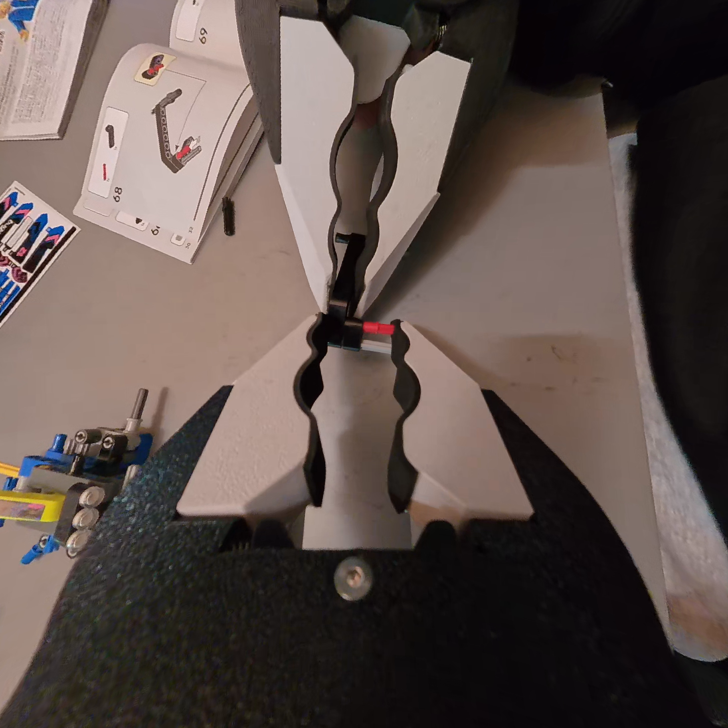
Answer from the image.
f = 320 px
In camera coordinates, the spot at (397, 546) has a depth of 0.151 meters.
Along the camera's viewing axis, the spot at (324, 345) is 0.129 meters out.
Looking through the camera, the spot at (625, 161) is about 0.223 meters away.
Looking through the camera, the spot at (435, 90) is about 0.112 meters away.
